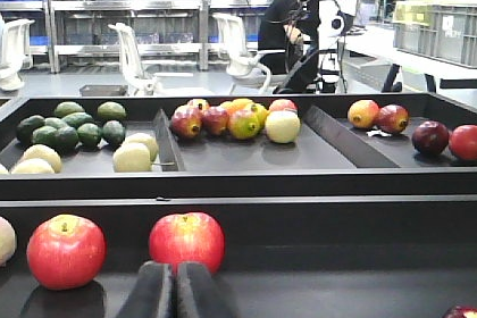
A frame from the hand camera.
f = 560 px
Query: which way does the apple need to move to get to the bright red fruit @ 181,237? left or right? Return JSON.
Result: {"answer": "right"}
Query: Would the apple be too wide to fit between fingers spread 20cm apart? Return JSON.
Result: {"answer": false}
